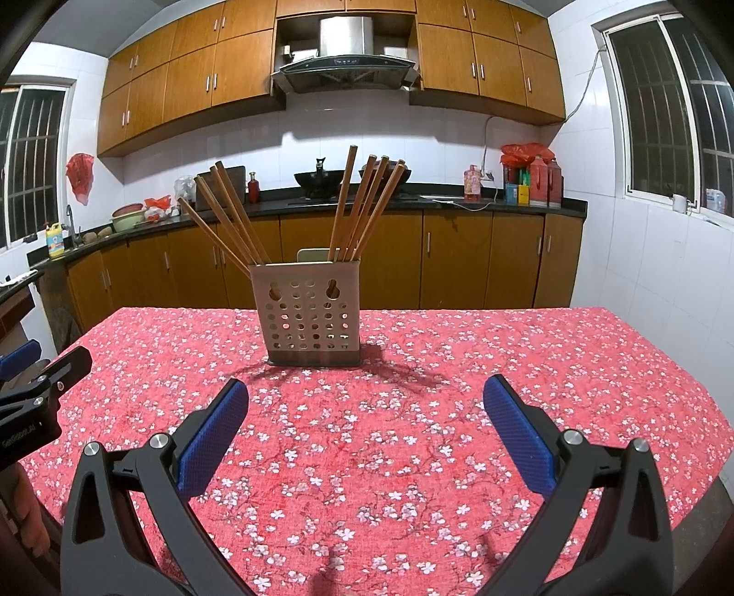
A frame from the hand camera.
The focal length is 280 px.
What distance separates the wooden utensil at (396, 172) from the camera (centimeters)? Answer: That's 25.3 centimeters.
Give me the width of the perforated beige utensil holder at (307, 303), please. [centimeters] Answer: Somewhere near 12.6 centimeters.
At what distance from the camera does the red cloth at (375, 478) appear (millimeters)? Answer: Somewhere near 207 millimeters.
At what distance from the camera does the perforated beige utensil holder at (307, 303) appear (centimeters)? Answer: 33.0 centimeters, roughly.
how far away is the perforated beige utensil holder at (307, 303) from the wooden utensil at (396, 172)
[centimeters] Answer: Approximately 17.8 centimeters.
